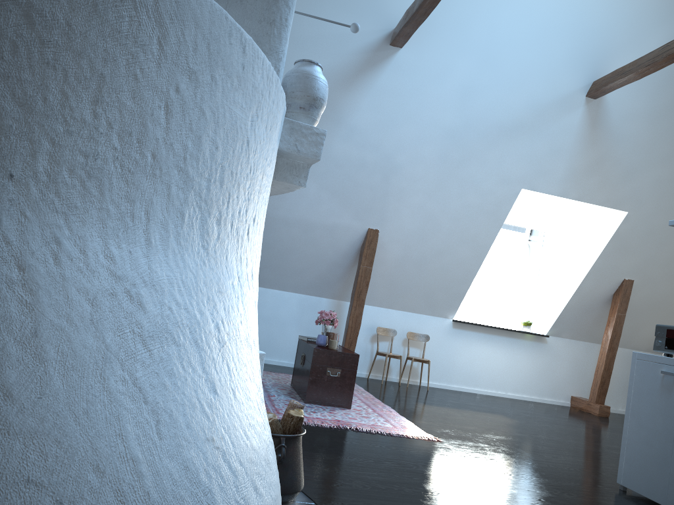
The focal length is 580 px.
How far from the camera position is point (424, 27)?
5.65 meters

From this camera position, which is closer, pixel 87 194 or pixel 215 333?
pixel 87 194

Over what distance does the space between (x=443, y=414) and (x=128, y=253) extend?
16.7 feet

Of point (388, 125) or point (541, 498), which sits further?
point (388, 125)

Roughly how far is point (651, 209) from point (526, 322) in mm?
2227

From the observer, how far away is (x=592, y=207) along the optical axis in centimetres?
717

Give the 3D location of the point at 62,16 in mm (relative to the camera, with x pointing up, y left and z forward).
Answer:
(442, 512, 1089)

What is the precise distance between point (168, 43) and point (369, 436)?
3.51 metres

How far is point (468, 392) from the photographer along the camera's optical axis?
26.4 ft

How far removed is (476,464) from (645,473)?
40.8 inches

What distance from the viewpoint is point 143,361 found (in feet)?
3.65

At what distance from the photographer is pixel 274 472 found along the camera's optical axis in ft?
4.70

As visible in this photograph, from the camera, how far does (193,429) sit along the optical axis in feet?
3.69

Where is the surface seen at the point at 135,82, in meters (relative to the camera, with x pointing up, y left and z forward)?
(0.36, 0.43, 1.23)

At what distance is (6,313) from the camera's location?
944 millimetres

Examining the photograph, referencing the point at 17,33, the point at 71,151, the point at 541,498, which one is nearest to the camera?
the point at 17,33

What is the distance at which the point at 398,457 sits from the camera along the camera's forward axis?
3.75 metres

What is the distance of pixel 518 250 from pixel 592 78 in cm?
847

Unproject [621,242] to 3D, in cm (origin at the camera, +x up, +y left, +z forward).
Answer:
(12, -361, 740)

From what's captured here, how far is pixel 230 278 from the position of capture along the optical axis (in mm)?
1581

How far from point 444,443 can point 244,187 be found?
3381 mm

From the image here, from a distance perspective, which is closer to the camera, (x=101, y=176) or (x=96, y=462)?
(x=96, y=462)

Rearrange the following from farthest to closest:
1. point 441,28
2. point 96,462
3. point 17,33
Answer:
point 441,28, point 17,33, point 96,462
